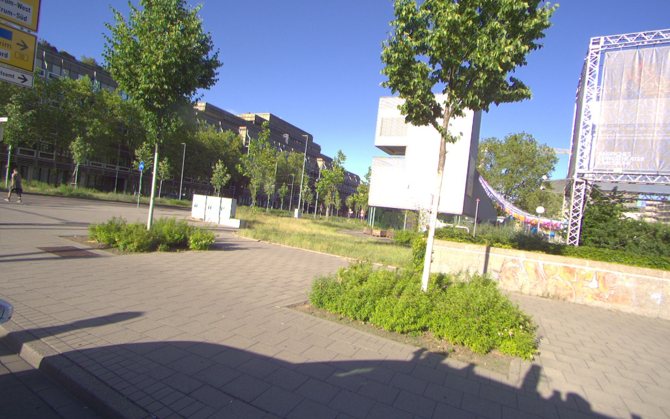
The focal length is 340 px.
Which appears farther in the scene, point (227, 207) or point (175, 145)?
point (175, 145)

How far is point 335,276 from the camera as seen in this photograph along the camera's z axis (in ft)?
24.3

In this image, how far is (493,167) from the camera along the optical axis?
69672mm

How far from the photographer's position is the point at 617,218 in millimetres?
13375

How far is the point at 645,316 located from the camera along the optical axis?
22.5 ft

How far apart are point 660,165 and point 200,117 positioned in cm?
1505

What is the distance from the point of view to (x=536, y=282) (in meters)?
7.79

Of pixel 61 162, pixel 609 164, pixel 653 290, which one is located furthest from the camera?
pixel 61 162

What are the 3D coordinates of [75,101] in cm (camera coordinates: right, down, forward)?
(-3699, -1597, 4881)

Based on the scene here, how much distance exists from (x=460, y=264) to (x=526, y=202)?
2610 inches

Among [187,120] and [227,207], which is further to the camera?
[227,207]

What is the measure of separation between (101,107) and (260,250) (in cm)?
5739

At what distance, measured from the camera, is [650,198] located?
51.1 feet

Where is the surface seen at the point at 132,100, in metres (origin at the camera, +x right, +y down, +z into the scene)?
(-4.89, -2.74, 8.25)

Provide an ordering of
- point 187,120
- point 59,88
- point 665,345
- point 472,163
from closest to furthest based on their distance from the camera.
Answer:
point 665,345 < point 187,120 < point 472,163 < point 59,88

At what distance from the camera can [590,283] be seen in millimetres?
7310

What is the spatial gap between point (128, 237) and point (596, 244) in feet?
53.6

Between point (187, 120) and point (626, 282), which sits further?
point (187, 120)

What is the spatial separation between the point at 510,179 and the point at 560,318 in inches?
2903

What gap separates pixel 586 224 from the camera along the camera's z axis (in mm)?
14206

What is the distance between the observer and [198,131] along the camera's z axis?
30.6 ft

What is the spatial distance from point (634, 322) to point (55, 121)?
2408 inches

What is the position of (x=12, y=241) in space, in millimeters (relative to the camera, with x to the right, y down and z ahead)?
(-6899, 464, 7333)
